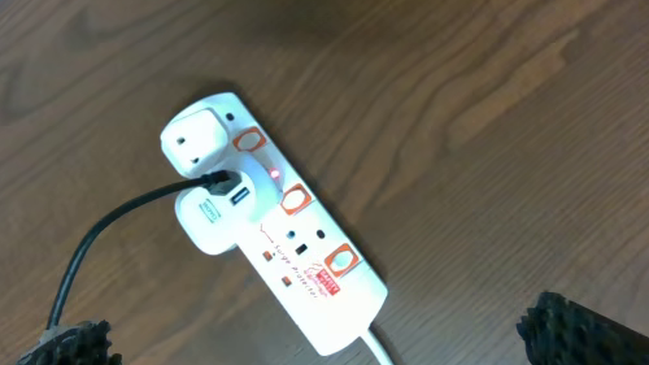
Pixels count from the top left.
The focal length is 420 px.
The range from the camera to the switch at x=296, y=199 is 30 centimeters.
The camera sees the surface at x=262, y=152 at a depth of 31 centimeters.
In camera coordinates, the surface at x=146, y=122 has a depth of 34 centimeters.
